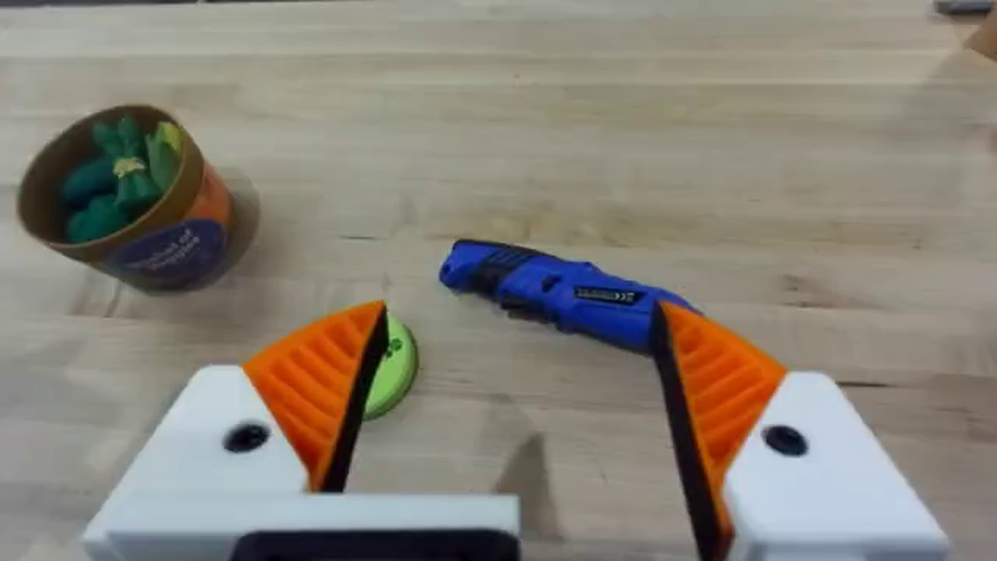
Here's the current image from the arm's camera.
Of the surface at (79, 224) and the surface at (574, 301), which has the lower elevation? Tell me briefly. It's the surface at (574, 301).
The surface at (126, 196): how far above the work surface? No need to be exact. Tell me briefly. Its height is 9 cm.
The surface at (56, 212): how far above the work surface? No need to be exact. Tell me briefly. Its height is 8 cm.
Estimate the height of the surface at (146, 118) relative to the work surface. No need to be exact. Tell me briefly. It's 9 cm up.
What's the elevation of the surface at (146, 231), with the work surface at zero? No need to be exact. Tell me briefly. Its height is 10 cm.
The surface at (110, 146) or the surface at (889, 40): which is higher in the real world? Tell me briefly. The surface at (110, 146) is higher.
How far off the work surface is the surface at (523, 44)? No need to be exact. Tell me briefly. It's 0 cm up.
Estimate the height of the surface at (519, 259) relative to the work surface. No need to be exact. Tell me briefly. It's 5 cm up.
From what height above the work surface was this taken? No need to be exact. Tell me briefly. It's 45 cm up.
